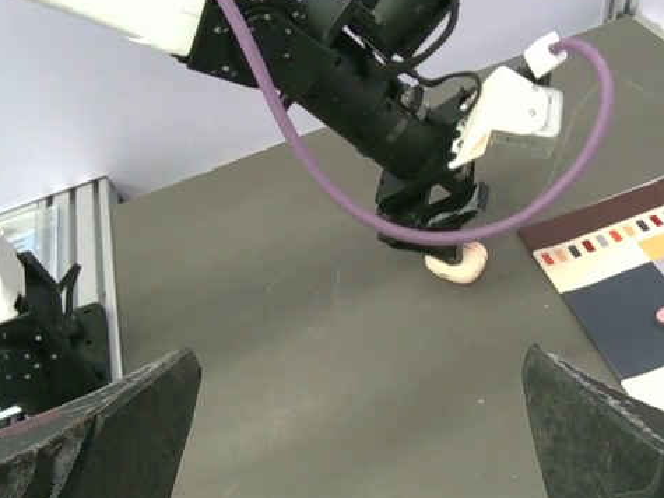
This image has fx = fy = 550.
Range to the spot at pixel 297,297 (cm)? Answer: 53.2 cm
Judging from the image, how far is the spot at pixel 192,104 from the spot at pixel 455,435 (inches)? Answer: 19.6 in
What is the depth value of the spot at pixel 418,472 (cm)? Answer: 39.8 cm
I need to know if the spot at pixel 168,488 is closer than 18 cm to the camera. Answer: yes
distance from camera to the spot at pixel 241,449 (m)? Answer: 0.444 m
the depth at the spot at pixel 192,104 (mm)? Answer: 689 mm
